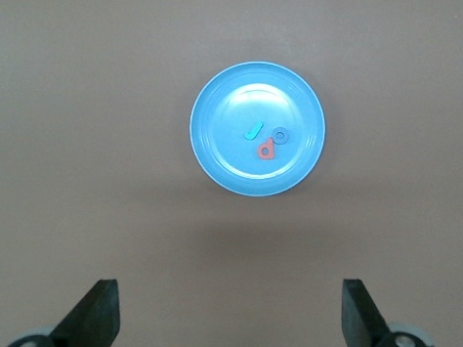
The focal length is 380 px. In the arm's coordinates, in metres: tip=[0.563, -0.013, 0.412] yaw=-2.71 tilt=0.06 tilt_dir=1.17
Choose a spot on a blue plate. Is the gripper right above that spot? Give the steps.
Blue plate: pixel (258, 117)
Going straight down, the gripper lands at: (262, 149)
Gap right in the image ≈ -0.006 m
Gap up in the image ≈ 0.048 m
Image right, in the arm's axes = (cos(yaw), sin(yaw)) = (cos(-2.71), sin(-2.71)) = (-0.908, -0.418)
Image up, in the arm's axes = (-sin(yaw), cos(yaw)) = (0.418, -0.908)
Move = gap right · image right + gap up · image up = -0.006 · (-0.908, -0.418) + 0.048 · (0.418, -0.908) = (0.026, -0.041) m
Target = tip + move = (0.563, -0.013) + (0.026, -0.041) = (0.589, -0.054) m
Distance to move = √(0.026² + (-0.041)²) = 0.049 m
Lined up (within 0.02 m)? 0.049 ≥ 0.02, so no
